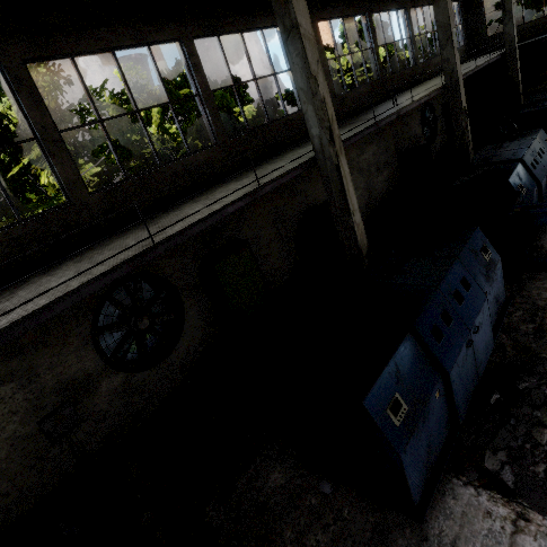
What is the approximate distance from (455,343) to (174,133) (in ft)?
59.6

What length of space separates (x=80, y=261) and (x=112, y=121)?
12812 mm

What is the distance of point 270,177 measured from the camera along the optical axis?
744 centimetres

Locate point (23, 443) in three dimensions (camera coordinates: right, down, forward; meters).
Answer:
(-4.56, 3.06, 6.50)

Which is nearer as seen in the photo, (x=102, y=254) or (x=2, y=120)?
(x=102, y=254)

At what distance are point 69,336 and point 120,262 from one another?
2914 mm

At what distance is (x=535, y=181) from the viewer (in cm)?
1039

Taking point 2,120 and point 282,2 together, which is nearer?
point 282,2

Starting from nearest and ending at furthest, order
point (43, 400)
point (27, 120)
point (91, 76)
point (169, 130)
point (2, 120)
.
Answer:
point (27, 120)
point (43, 400)
point (2, 120)
point (169, 130)
point (91, 76)

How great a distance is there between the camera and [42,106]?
6.20m

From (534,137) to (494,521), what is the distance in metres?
11.8

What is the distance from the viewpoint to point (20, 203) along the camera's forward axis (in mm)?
11317

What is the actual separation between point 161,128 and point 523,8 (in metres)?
24.0

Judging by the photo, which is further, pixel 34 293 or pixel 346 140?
pixel 346 140

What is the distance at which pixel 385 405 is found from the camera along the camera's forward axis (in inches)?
189

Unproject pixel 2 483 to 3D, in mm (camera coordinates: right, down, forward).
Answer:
(-4772, 3652, 6321)

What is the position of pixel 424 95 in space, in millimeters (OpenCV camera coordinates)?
(5172, -6205, 12395)

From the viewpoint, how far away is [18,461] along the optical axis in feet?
21.2

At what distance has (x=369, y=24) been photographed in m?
14.4

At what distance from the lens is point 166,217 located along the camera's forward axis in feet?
23.8

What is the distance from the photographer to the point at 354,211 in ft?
28.1

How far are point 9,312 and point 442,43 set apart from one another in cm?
1557

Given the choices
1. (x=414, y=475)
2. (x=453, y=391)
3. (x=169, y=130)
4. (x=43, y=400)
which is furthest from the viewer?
(x=169, y=130)
